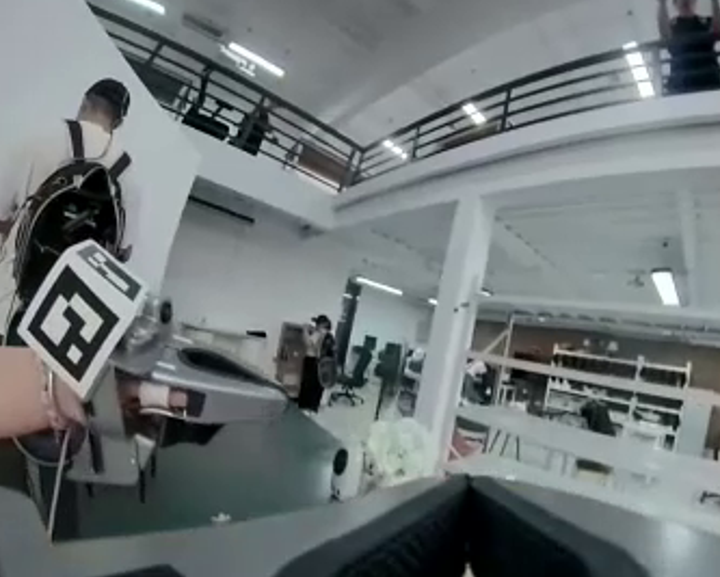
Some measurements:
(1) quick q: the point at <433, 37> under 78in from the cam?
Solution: Nope
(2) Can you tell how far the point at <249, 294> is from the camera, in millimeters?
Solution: Roughly 5395mm.
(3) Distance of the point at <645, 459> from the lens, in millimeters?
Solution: That's 1303mm.
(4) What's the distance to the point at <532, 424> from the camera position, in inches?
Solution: The point at <532, 424> sits about 83.2in away.
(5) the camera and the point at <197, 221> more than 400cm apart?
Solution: Yep
